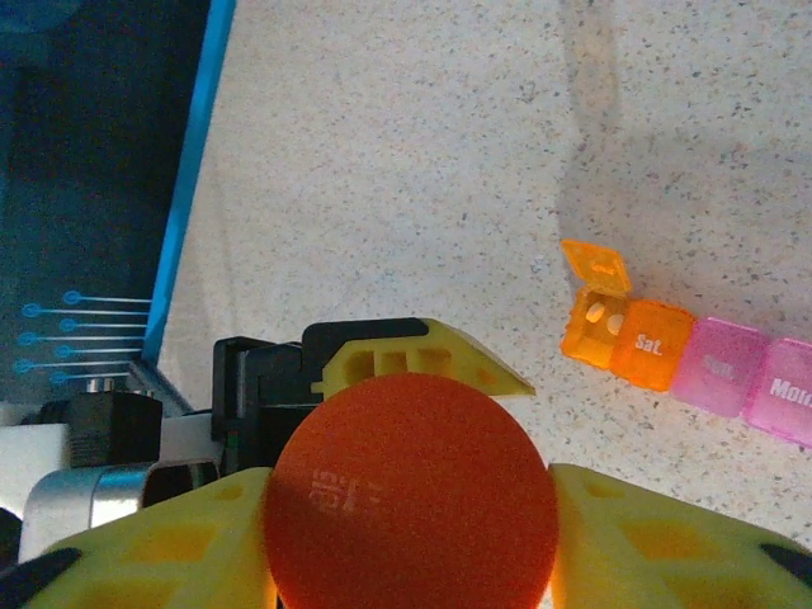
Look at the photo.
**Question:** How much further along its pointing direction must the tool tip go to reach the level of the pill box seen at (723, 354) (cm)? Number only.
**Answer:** 11.3

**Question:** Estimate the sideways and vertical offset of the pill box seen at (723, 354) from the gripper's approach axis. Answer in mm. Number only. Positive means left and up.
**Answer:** [-133, -38]

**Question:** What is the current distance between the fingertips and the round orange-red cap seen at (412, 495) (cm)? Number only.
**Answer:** 1.5

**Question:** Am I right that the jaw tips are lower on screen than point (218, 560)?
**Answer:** no

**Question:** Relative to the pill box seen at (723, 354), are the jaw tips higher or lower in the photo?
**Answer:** lower

